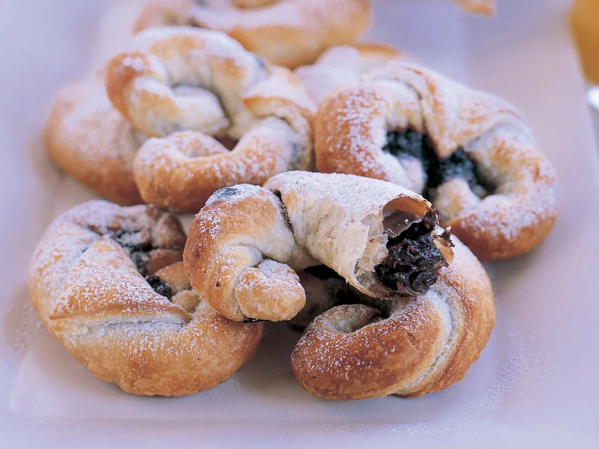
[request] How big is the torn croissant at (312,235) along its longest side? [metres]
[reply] 0.085 metres or so.
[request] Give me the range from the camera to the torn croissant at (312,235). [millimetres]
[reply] Depth: 325 millimetres.
